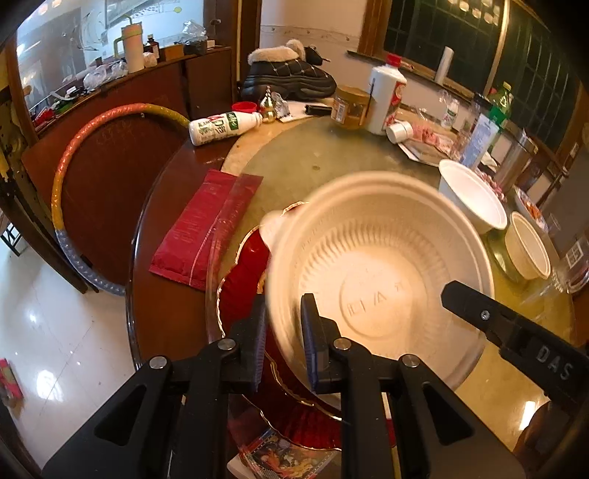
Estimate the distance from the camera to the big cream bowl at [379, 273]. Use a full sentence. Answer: From the viewpoint of this photo, the big cream bowl at [379, 273] is 5.9 in away.
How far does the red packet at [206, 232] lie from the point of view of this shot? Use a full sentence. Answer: From the viewpoint of this photo, the red packet at [206, 232] is 9.9 in away.
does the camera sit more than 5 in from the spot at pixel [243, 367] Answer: no
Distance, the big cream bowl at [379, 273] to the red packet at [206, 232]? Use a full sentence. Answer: The red packet at [206, 232] lies at a distance from the big cream bowl at [379, 273] of about 7.4 in.
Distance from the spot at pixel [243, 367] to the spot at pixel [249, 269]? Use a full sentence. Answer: Measured point to point, the spot at pixel [249, 269] and the spot at pixel [243, 367] are 3.6 in apart.
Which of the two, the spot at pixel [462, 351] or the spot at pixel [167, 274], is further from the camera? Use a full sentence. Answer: Of the spot at pixel [462, 351] and the spot at pixel [167, 274], the camera is farther from the spot at pixel [167, 274].
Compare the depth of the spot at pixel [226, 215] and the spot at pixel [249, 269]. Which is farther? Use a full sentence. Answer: Of the two, the spot at pixel [226, 215] and the spot at pixel [249, 269], the farther is the spot at pixel [226, 215].
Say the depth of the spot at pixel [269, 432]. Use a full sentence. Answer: By my estimate, the spot at pixel [269, 432] is 5.1 in from the camera.
